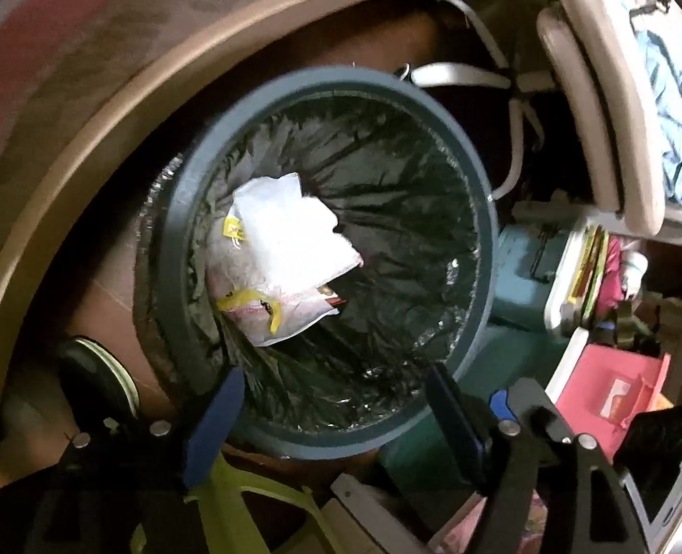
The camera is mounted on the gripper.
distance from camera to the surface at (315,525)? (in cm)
45.9cm

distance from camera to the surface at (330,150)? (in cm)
27.2cm

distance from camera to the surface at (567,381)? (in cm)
45.0cm

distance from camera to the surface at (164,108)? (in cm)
17.2cm

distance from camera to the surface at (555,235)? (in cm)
63.3cm

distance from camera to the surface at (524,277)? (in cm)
64.7cm

